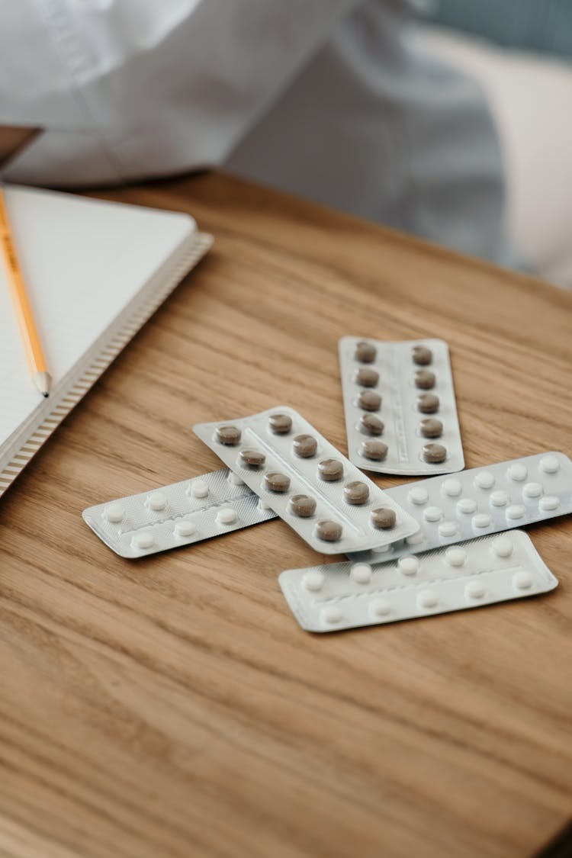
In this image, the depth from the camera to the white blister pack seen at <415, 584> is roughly 51.9 cm.
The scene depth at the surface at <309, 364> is 62.5 cm.
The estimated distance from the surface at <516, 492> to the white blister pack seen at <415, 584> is 6.3 cm.
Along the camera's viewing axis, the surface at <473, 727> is 47.5 cm out.
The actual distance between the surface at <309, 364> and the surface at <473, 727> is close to 20.1 cm.
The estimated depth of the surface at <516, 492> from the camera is 55.5 cm.
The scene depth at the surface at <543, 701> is 48.4 cm.
